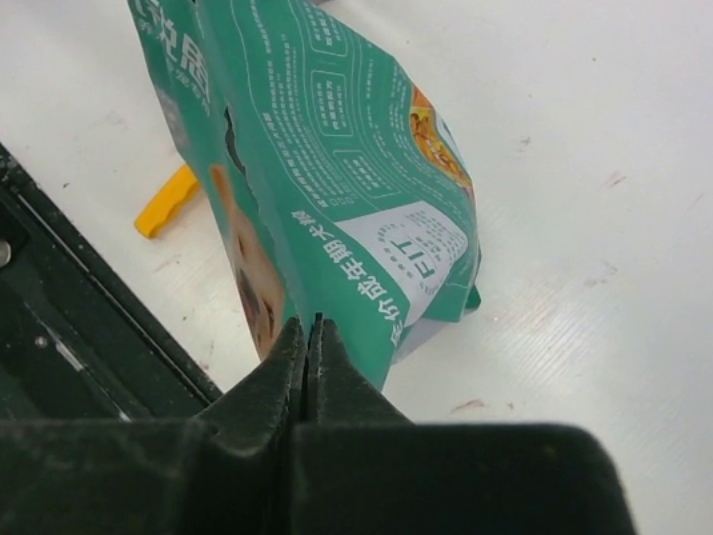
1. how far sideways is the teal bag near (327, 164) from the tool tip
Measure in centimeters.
right: 0.3 cm
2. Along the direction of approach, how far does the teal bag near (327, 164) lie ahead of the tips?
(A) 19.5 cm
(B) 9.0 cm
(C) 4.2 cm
B
